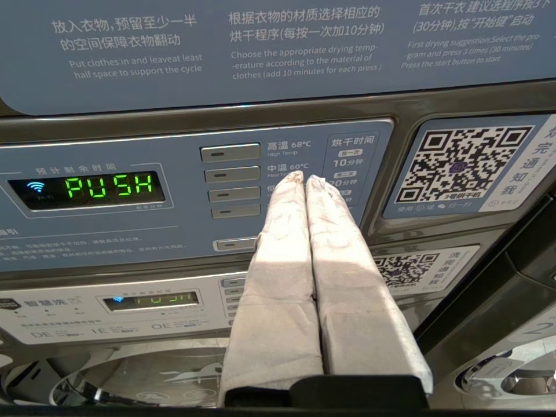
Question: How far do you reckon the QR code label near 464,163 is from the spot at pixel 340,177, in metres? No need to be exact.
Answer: Looks like 0.08 m.

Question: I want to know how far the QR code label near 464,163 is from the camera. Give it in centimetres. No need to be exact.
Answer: It's 22 cm away.

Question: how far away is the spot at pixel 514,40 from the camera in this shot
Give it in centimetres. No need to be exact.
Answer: Maybe 16 cm.

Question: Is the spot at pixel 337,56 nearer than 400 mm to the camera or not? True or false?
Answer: true

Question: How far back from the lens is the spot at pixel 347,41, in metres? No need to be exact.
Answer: Close to 0.15 m.

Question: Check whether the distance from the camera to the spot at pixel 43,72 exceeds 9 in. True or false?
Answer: false

